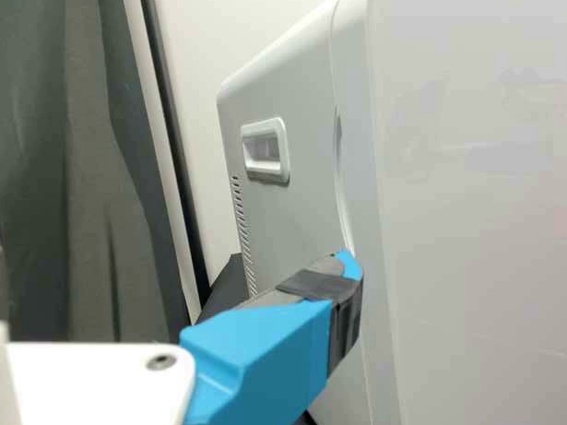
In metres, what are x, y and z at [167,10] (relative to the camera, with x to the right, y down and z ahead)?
(-0.242, -0.421, 0.875)

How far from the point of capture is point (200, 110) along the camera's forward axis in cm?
88.7

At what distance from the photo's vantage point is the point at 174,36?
2.885ft

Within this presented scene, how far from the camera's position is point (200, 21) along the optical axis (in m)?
0.854

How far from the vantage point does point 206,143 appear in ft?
2.942

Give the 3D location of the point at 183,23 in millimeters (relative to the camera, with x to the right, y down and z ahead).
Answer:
(-208, -391, 868)

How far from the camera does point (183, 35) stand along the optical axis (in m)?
0.872

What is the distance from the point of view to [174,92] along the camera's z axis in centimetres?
90.1

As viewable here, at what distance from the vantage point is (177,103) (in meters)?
0.903

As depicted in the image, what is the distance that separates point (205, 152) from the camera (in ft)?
2.956

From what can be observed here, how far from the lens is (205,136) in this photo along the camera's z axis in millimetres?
894
